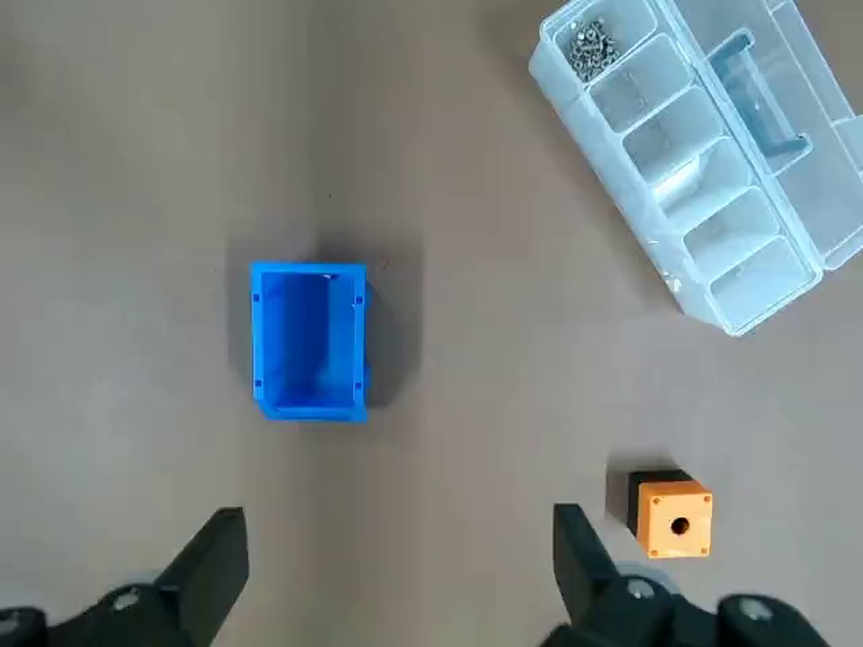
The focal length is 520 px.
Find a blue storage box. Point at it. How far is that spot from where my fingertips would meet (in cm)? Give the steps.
Where the fingertips would meet: pixel (404, 508), depth ≈ 15.6 cm
Blue storage box: pixel (306, 303), depth ≈ 59.8 cm
Ahead = object depth - fingertip depth = 59.8 - 15.6 = 44.2 cm
Right of the fingertips ≈ -13.6 cm
Down from the fingertips ≈ -8.0 cm
Straight-line distance = √(ahead² + right² + down²) = √(44.2² + (-13.6)² + (-8.0)²) = 46.9 cm
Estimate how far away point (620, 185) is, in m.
0.544
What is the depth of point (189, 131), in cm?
56.7
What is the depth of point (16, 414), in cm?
61.2
